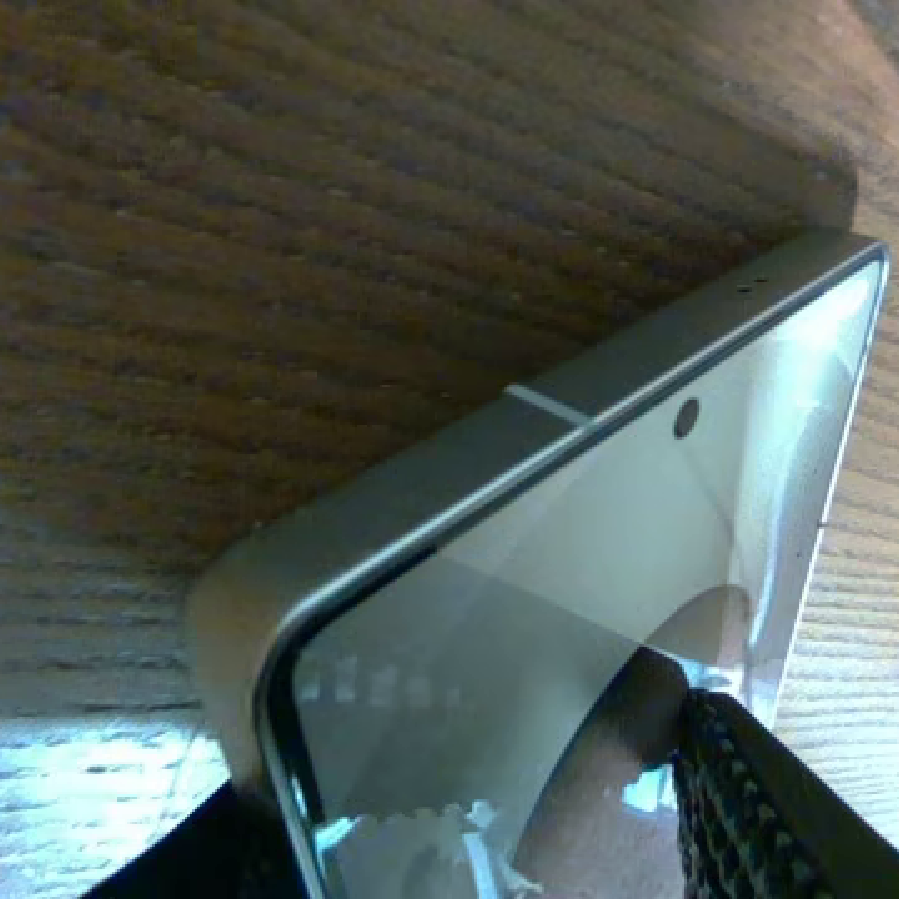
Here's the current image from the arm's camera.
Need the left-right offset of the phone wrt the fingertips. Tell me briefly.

That's 7 mm to the left.

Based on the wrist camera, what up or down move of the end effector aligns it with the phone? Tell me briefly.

You need 28 mm up.

